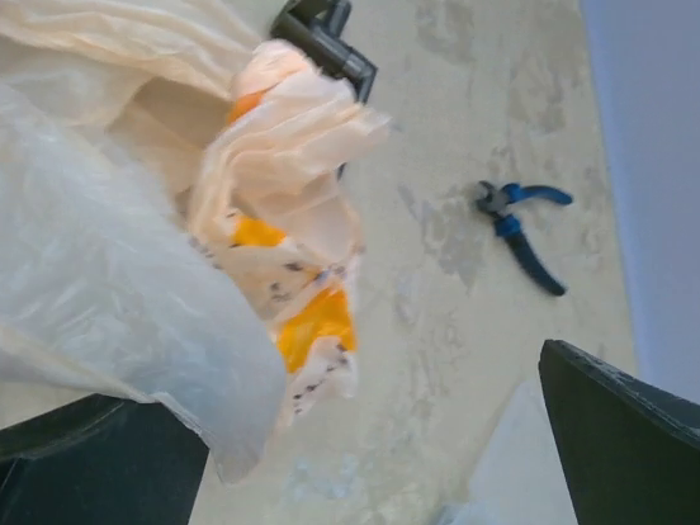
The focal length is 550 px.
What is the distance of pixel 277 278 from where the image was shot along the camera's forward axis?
269 millimetres

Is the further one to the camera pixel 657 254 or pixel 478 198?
pixel 657 254

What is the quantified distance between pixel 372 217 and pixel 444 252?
0.269 ft

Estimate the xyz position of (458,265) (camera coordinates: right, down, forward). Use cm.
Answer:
(10.0, 0.3, 49.9)

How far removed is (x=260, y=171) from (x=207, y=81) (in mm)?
75

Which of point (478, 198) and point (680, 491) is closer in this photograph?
point (680, 491)

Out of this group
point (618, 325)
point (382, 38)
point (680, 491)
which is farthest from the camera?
point (618, 325)

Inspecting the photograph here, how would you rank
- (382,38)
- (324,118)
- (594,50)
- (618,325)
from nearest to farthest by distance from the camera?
(324,118), (382,38), (618,325), (594,50)

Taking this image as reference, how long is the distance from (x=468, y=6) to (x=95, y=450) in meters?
0.589

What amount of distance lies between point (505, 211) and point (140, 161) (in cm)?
33.5

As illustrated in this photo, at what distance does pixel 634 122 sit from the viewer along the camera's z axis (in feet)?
2.213

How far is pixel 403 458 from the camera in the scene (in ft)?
1.418

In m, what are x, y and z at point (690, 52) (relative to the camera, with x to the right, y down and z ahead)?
(0.402, -0.248, 0.617)

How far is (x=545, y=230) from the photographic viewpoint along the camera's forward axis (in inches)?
22.74

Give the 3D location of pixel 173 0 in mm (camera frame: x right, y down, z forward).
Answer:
(-92, -137, 292)

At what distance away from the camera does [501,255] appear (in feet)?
1.749

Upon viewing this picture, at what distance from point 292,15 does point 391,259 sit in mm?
202

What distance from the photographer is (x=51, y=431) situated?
8.5 cm

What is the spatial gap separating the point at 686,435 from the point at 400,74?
0.463 metres

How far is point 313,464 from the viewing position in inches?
15.41

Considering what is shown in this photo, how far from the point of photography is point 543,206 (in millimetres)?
582

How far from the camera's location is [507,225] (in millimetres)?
518

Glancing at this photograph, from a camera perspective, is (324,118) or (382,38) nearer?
(324,118)
